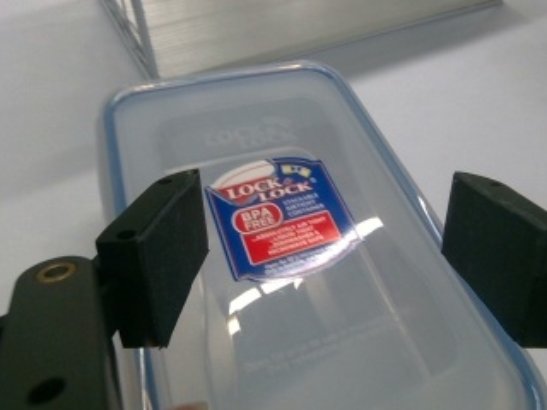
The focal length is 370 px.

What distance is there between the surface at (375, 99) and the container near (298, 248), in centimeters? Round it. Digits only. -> 15
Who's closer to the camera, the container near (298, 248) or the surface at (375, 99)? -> container near (298, 248)
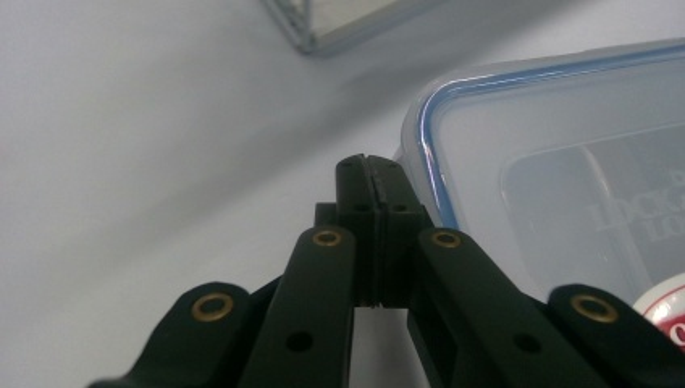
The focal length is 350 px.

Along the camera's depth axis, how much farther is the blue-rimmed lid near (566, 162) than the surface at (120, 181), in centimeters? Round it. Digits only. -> 3
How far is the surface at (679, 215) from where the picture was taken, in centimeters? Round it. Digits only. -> 17
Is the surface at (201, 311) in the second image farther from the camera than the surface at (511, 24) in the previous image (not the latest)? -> no
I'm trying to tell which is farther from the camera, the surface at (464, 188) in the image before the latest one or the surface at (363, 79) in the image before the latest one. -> surface at (363, 79) in the image before the latest one
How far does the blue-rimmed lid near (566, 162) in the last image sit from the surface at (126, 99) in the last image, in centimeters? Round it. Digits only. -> 21
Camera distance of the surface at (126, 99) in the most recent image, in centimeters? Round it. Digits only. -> 15
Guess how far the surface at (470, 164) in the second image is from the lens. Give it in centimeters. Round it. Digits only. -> 17
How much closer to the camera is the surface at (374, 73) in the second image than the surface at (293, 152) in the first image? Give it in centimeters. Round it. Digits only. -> 8
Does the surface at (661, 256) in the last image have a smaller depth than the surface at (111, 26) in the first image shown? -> yes
